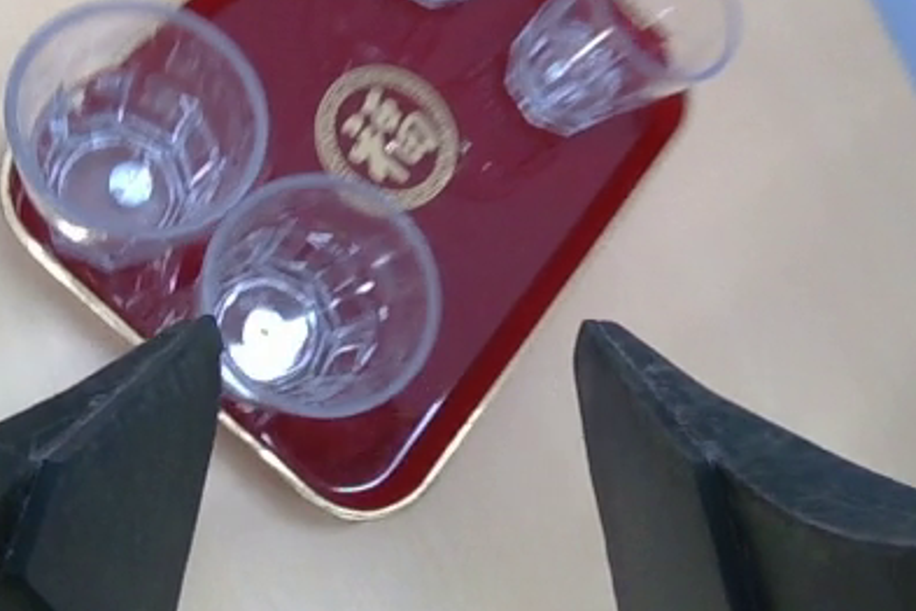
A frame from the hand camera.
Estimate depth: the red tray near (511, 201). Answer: about 348 mm
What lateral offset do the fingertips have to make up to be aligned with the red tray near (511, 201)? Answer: right: 36 mm
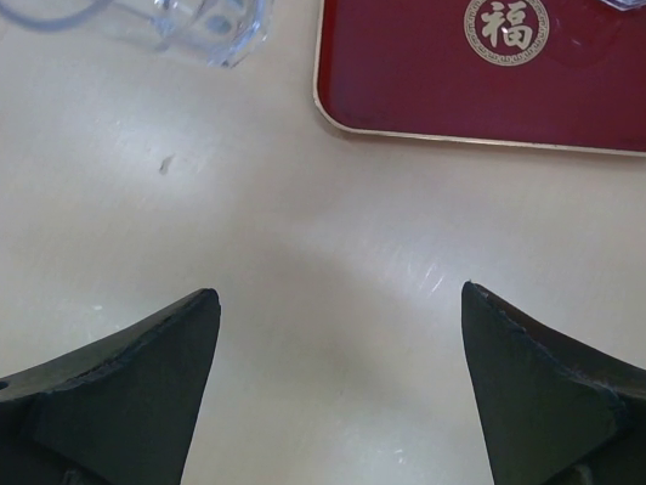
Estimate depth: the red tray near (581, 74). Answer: about 304 mm
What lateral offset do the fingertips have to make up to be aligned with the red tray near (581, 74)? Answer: right: 150 mm
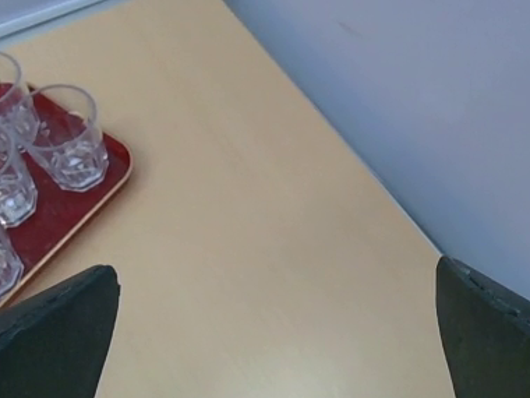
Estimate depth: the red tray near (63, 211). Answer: about 449 mm
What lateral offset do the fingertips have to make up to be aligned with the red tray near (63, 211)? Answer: left: 182 mm
